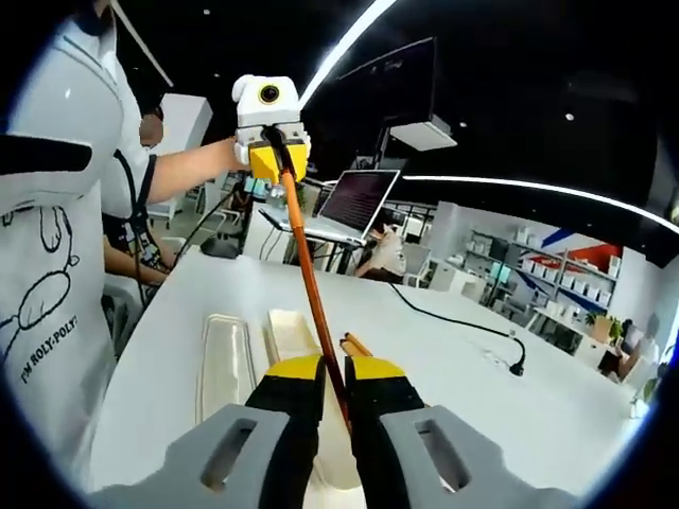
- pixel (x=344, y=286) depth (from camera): 58 centimetres
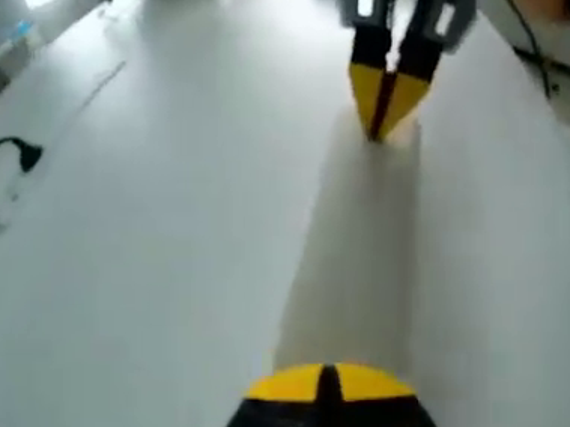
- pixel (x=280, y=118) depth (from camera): 25 centimetres
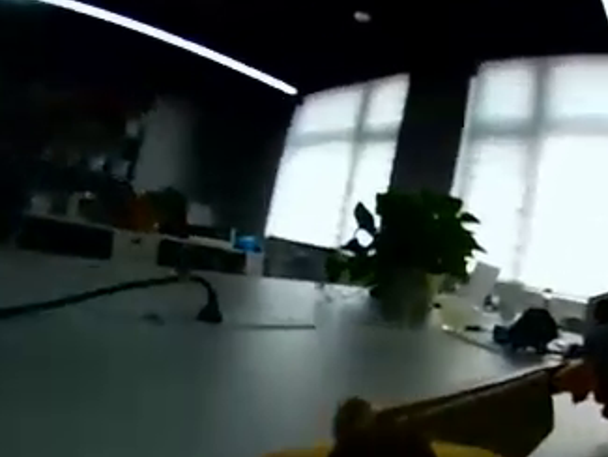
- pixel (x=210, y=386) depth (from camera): 32 centimetres
